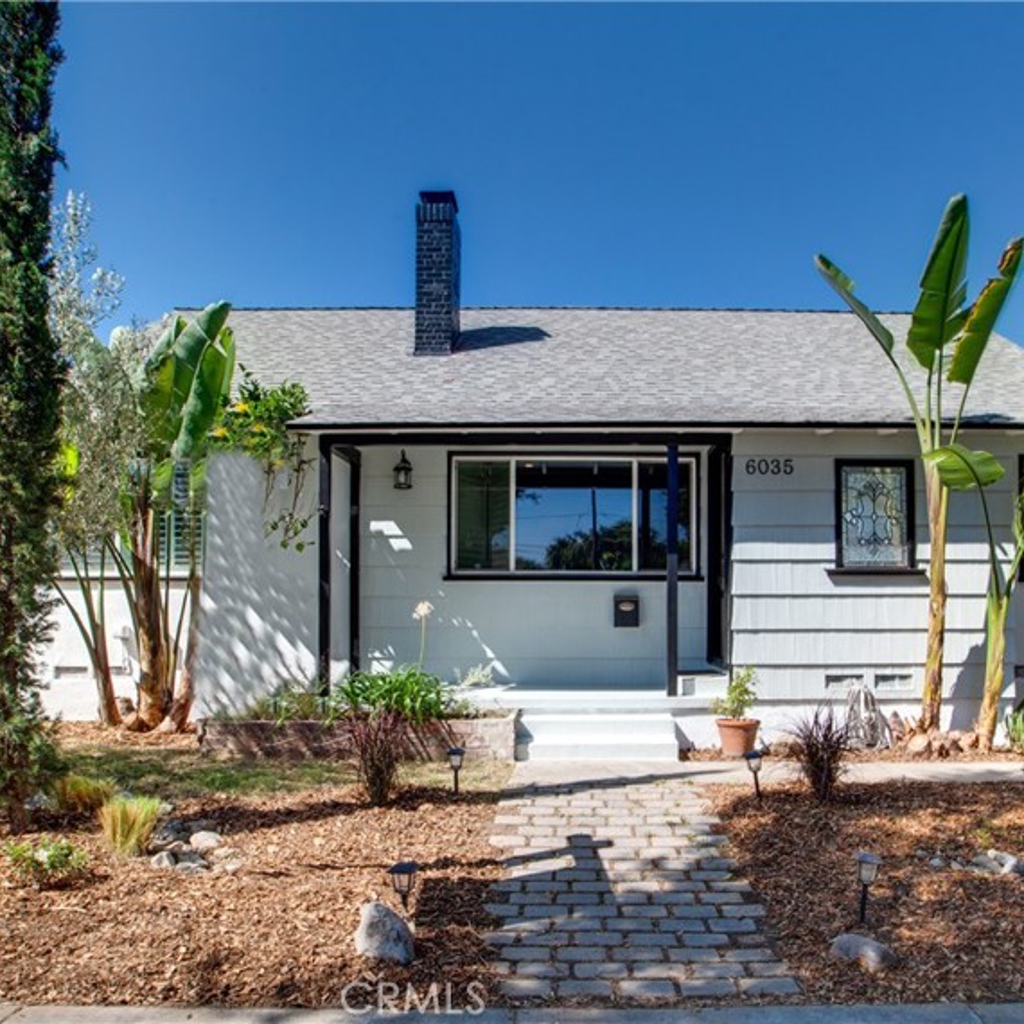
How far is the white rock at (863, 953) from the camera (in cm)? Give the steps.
Opposite edges: (833, 938), (893, 965)
True size: about 30.5 cm
Size in the image = sqrt((893 - 833)^2 + (965 - 938)^2) = 66 px
Focal length: about 830 px
Distance = focal length * true size / size in the image = 830 * 30.5 / 66 = 383.6 cm
